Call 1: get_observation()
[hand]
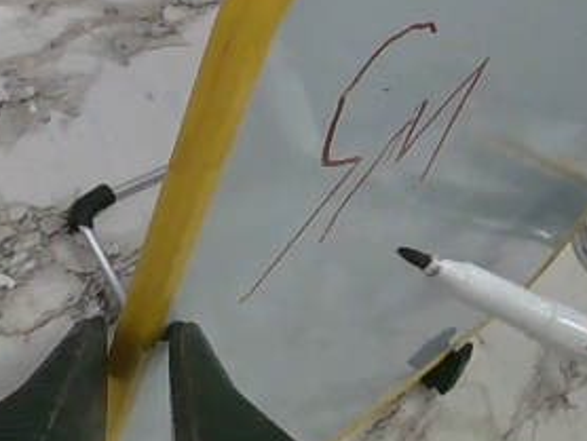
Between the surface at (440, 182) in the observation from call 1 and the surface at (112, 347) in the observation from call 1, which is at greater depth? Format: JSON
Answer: {"answer": "surface at (440, 182) in the observation from call 1"}
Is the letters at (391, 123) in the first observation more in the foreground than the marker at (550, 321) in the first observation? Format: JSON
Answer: {"answer": true}
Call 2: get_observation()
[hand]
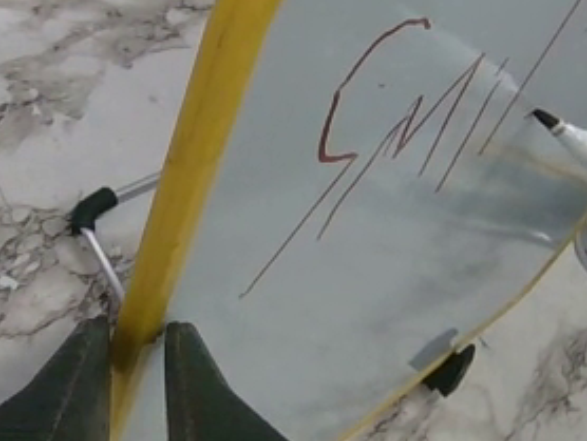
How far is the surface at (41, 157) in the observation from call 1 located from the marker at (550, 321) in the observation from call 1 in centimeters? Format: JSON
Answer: {"answer_cm": 25.2}
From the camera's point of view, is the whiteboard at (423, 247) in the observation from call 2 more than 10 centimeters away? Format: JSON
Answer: {"answer": true}
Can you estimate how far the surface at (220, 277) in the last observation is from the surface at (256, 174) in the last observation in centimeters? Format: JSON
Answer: {"answer_cm": 2.6}
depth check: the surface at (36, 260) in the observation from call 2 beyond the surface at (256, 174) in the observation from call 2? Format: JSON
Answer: {"answer": true}
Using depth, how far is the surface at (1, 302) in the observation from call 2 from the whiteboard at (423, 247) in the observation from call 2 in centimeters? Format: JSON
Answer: {"answer_cm": 18.1}
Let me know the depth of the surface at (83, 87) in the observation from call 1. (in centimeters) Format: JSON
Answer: {"answer_cm": 39.2}
